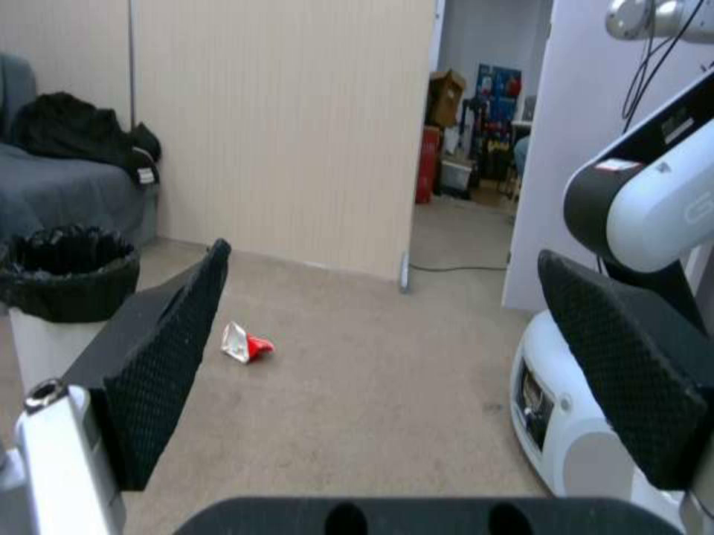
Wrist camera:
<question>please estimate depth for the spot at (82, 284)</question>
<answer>67.1 cm.</answer>
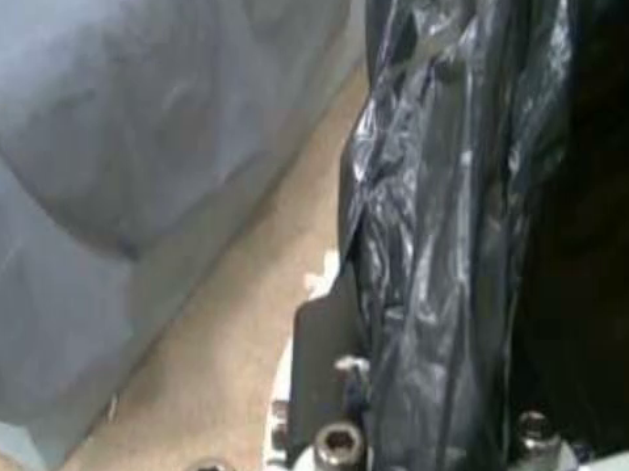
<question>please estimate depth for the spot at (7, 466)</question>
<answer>61.4 cm.</answer>
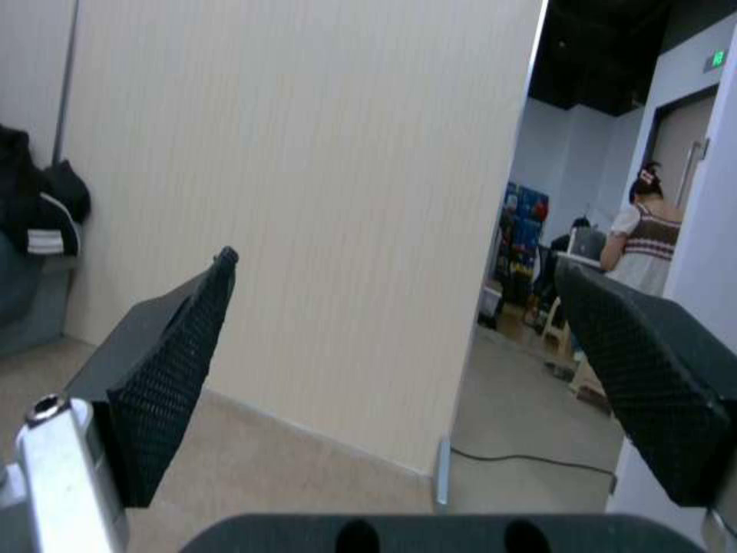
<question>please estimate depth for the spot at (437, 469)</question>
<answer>109.3 cm.</answer>
